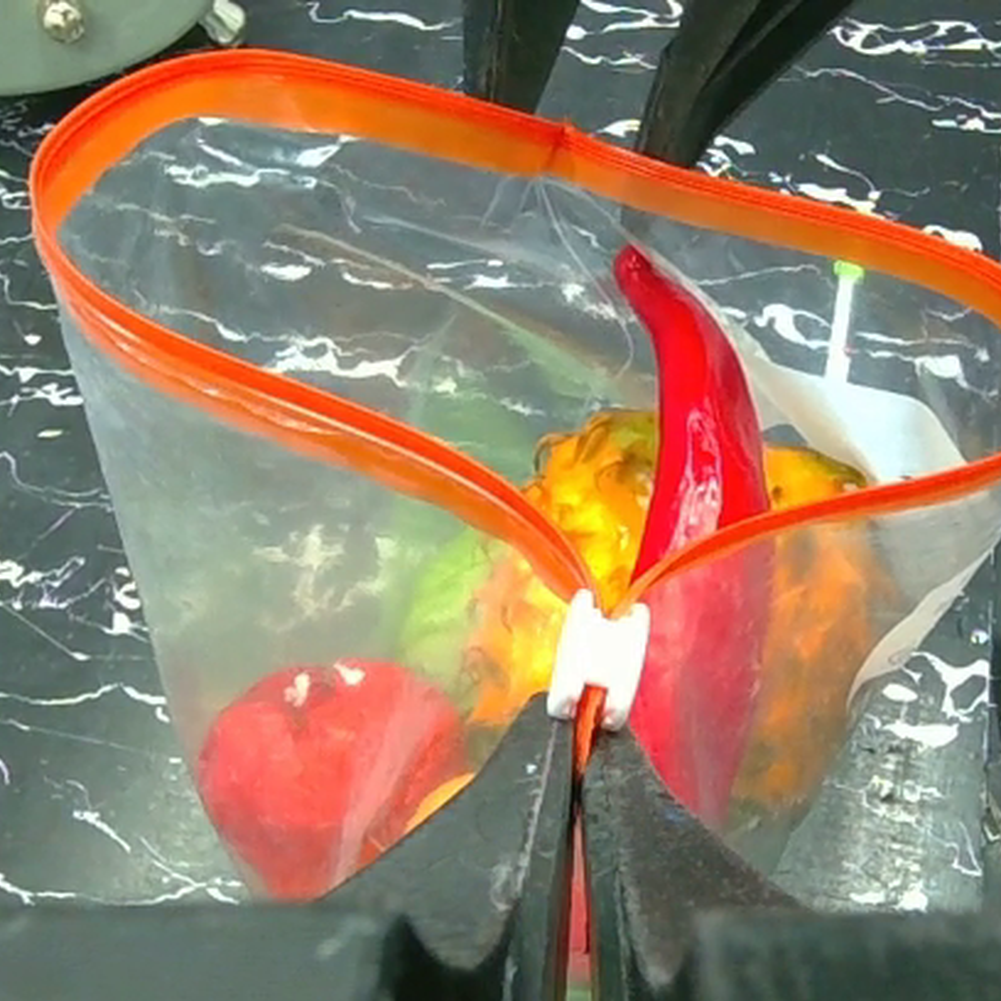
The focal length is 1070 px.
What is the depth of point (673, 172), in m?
0.215
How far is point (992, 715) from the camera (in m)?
0.407
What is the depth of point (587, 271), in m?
0.228
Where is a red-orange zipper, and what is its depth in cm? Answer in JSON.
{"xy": [307, 82], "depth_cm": 18.4}
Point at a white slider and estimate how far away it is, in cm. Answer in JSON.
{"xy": [599, 663], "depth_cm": 12.8}
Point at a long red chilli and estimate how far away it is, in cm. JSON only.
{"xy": [700, 442], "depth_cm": 19.1}
